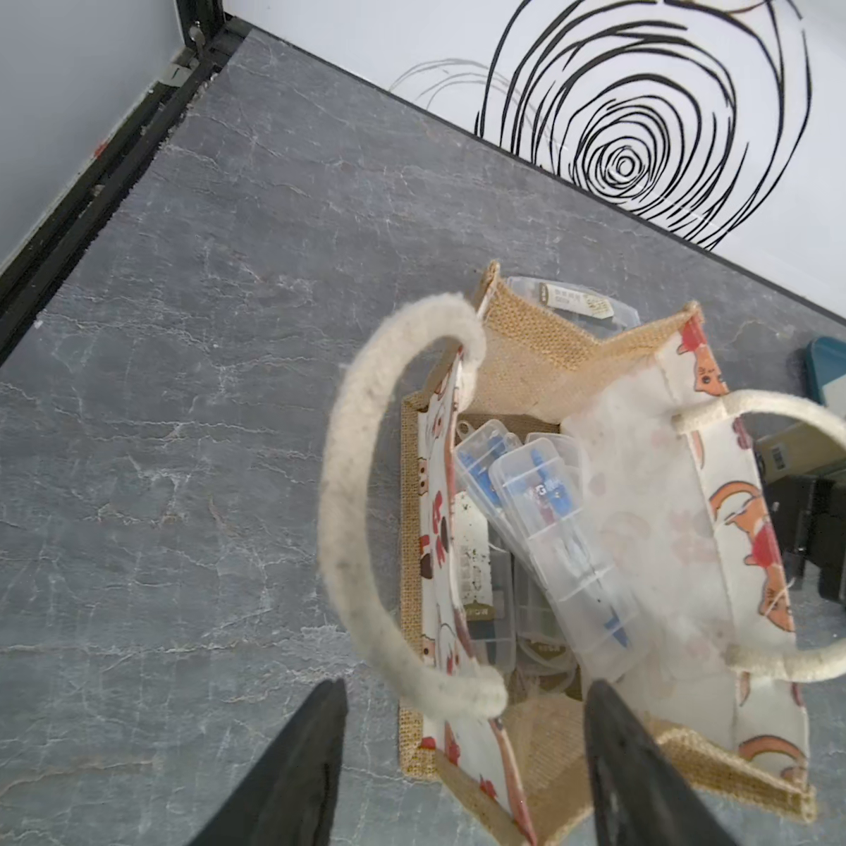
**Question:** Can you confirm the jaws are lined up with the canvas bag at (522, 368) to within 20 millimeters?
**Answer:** no

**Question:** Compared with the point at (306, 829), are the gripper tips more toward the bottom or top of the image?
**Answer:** top

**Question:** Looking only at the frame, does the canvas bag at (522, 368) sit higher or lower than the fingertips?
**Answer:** higher

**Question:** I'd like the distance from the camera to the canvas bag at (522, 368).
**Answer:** approx. 271 millimeters

